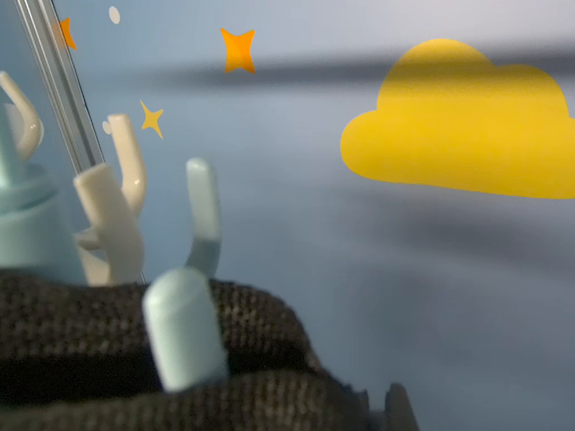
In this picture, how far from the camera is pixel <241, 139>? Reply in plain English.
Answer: The z-distance from the camera to pixel <241, 139> is 48.6 centimetres.
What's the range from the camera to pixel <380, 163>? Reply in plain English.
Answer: The distance from the camera to pixel <380, 163> is 38.4 centimetres.
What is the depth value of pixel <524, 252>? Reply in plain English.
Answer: Looking through the camera, pixel <524, 252> is about 32.7 centimetres away.
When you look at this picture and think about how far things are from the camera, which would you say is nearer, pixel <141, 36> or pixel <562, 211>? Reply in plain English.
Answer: Between pixel <141, 36> and pixel <562, 211>, the one closer to the camera is pixel <562, 211>.
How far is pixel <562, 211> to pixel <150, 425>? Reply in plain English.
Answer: The straight-line distance between pixel <562, 211> and pixel <150, 425> is 34.8 centimetres.
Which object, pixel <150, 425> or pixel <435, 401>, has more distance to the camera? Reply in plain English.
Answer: In this photo, of pixel <150, 425> and pixel <435, 401>, the more distant one is pixel <435, 401>.
